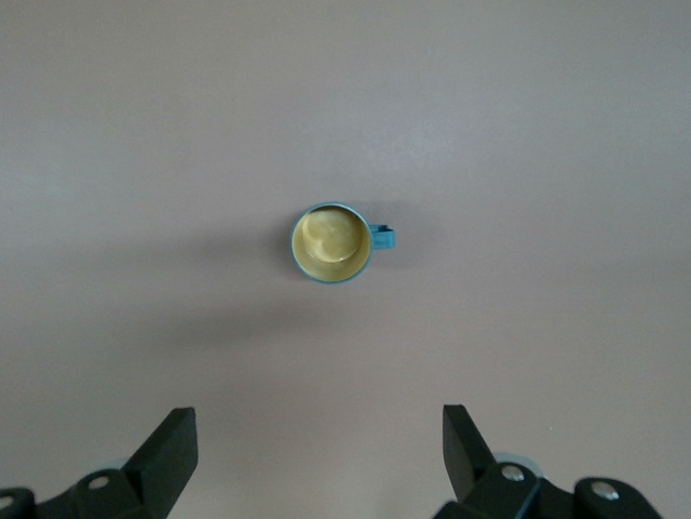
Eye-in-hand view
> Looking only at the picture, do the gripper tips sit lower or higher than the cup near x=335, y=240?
Lower.
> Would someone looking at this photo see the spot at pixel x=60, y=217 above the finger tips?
Yes.
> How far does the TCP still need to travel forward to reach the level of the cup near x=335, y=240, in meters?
0.350 m.
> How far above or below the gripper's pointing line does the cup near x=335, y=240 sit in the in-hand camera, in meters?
Up by 0.045 m.
